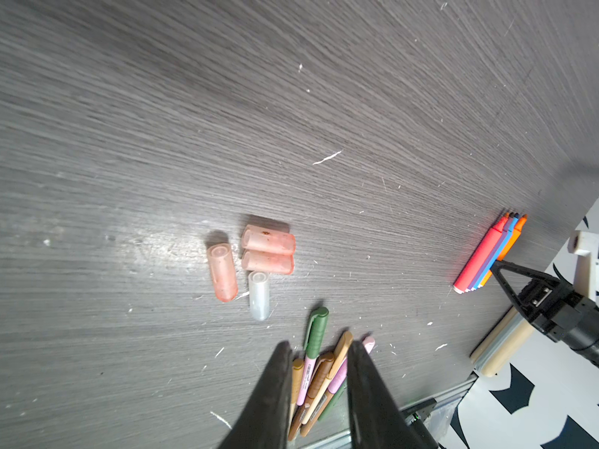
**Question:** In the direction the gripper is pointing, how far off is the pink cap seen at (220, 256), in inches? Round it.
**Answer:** About 3 in

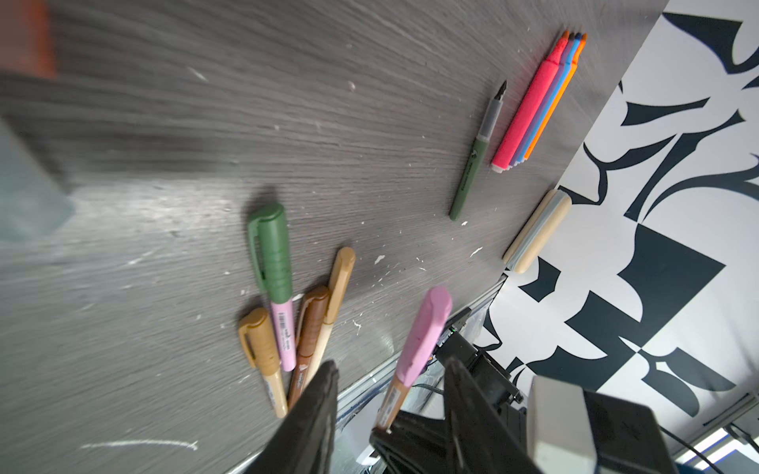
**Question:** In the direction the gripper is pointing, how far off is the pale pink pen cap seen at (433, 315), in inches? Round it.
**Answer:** About 1 in

